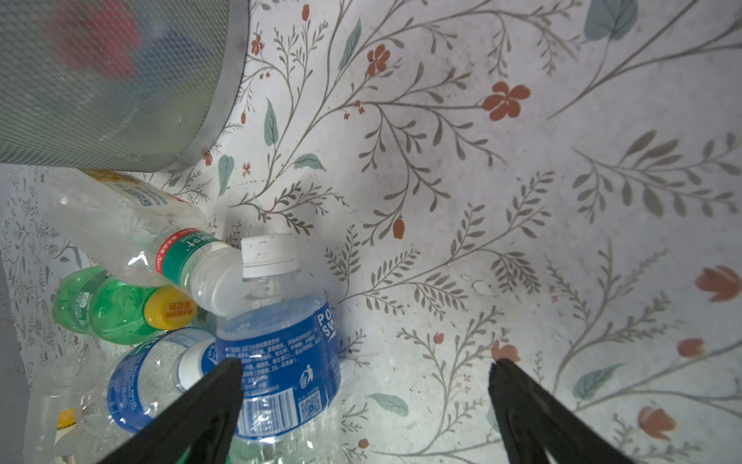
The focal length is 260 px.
(1) If a depth cutoff kept only the closer of the green bottle located at (x=122, y=313) and the barcode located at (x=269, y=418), would the green bottle located at (x=122, y=313) be cut out?
Solution: yes
(2) Knock the green bottle located at (x=122, y=313) into the small bottle located at (x=282, y=335): which way does the small bottle located at (x=282, y=335) go on camera, left or right?
Solution: right
(3) If this photo were flipped horizontally, left to right, would the green bottle located at (x=122, y=313) be on the right or left side of the barcode?
Solution: right
(4) From the camera's point of view, which way should the gripper move to get away from the barcode, left or right?
Solution: right
